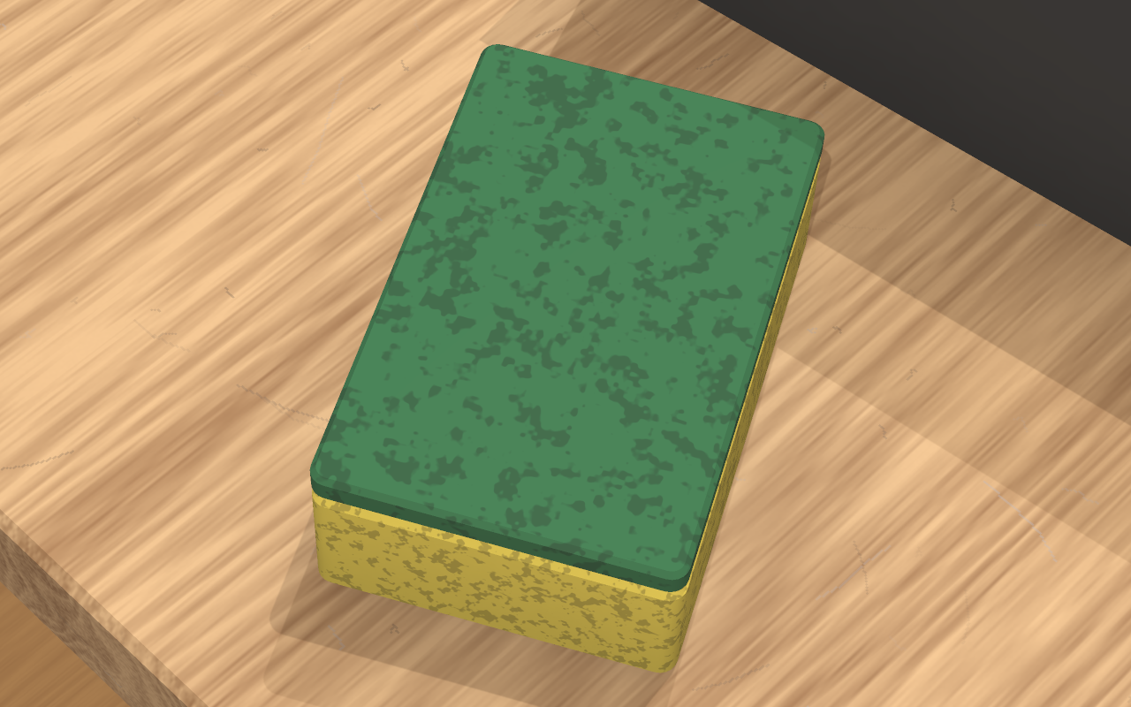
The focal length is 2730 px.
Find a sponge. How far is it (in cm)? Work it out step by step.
Pixel: (567, 357)
Edge pixels: (476, 621), (642, 80)
Size in the image = sqrt((642 - 476)^2 + (621 - 80)^2) = 566 px
Actual size ≈ 10.4 cm
Distance = focal length * actual size / size in the image = 2730 * 10.4 / 566 = 50.2 cm
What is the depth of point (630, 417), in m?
0.46
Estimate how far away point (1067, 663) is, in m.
0.47
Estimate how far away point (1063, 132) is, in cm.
51.5
